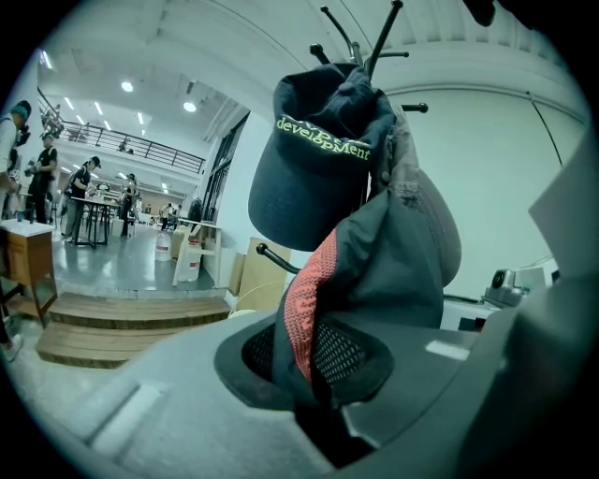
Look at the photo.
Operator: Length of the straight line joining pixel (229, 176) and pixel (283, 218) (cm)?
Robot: 272.9 centimeters
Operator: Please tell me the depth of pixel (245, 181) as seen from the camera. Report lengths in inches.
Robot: 72.8 inches
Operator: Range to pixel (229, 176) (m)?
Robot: 2.303 meters
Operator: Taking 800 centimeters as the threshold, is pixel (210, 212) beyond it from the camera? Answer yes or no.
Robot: no
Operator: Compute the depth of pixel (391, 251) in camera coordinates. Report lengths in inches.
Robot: 3.9 inches
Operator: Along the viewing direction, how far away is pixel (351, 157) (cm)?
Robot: 10.2 centimeters
